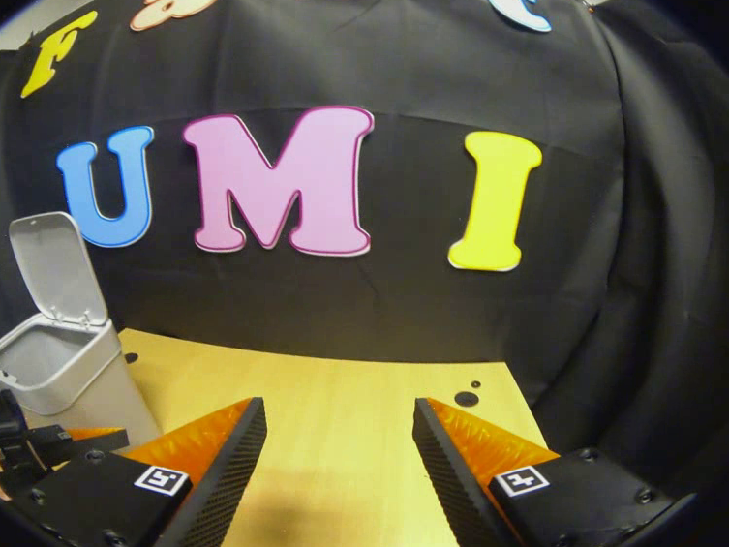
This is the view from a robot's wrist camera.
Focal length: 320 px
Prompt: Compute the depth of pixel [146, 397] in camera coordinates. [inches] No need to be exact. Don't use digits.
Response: twenty inches

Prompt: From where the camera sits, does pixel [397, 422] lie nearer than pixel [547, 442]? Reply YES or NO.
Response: YES

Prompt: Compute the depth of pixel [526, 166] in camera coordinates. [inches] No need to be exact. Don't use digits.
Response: twenty inches

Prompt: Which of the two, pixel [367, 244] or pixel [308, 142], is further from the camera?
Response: pixel [367, 244]

